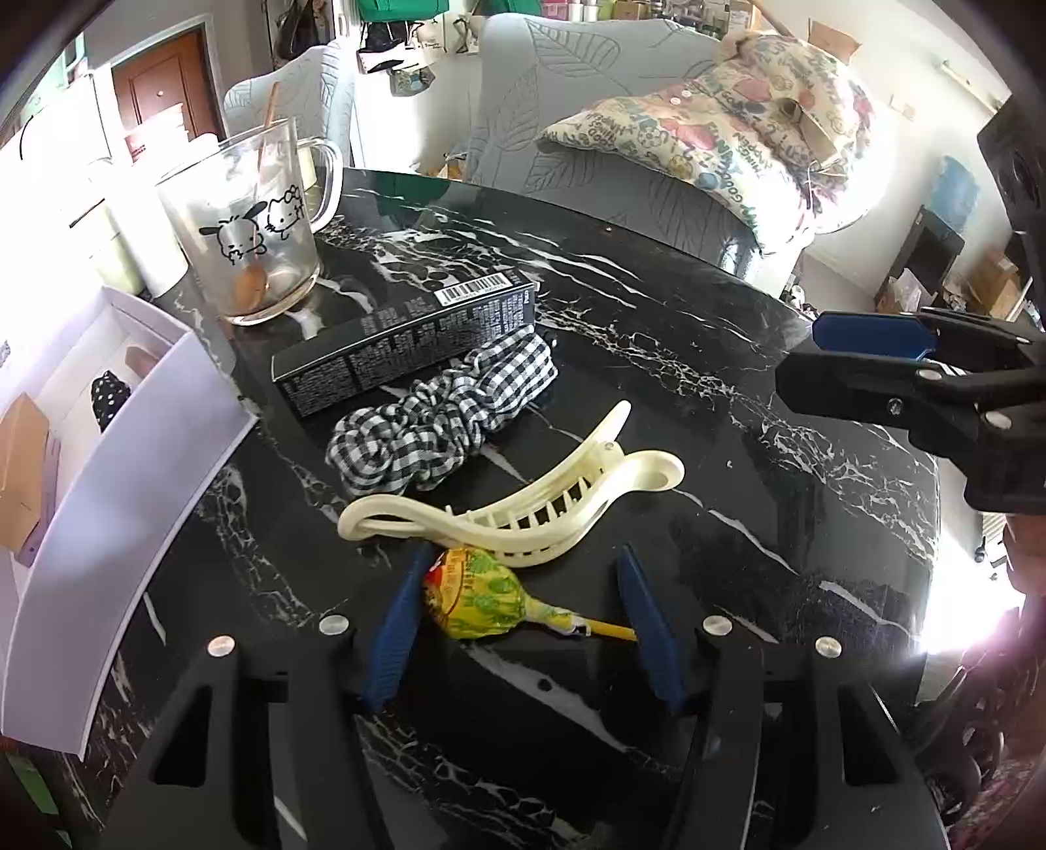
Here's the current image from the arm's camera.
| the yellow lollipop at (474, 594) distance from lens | 10 centimeters |
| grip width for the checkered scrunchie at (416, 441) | 3 centimeters |
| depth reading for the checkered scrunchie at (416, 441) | 12 centimeters |
